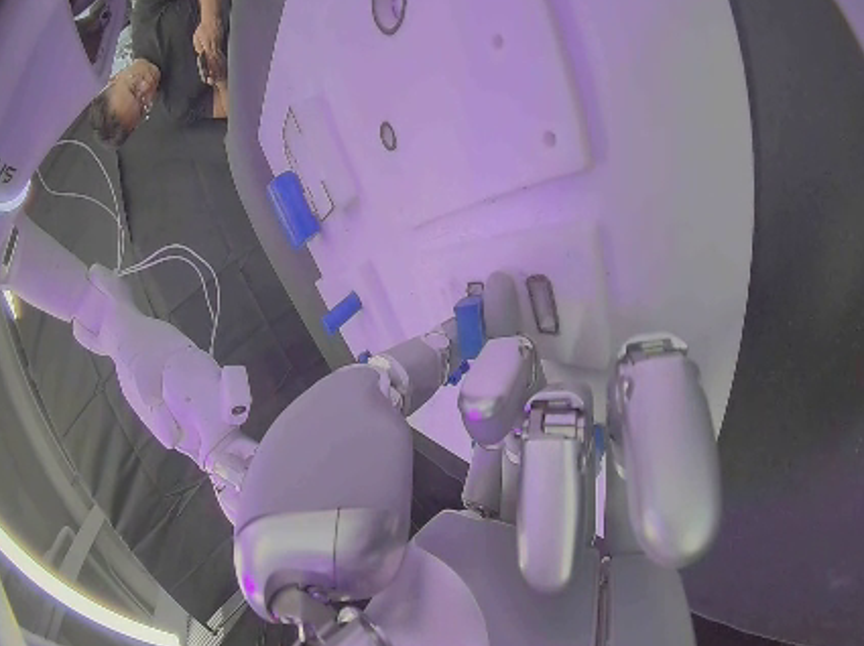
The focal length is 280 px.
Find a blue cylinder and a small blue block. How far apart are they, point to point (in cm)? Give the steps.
Blue cylinder: at (291, 208), depth ≈ 22.1 cm
Small blue block: at (468, 309), depth ≈ 11.9 cm
Gap in the image plane ≈ 18.4 cm
Depth gap = 22.1 - 11.9 = 10.2 cm
Total distance = sqrt(gap in the image plane^2 + depth gap^2) = sqrt(18.4^2 + 10.2^2) = 21.0 cm
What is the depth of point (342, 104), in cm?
12.8
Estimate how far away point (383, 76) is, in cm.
9.9
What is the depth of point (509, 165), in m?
0.088
